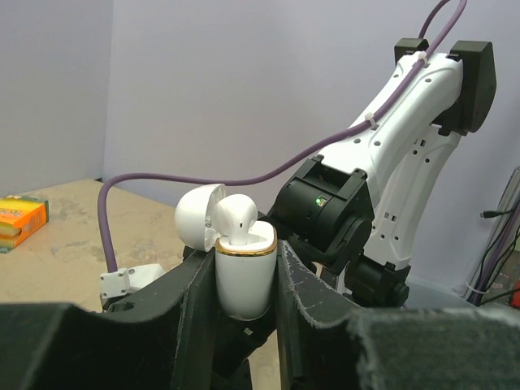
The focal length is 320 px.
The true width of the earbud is 1.5 centimetres.
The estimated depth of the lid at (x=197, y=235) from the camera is 10.8 centimetres.
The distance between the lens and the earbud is 11.1 centimetres.
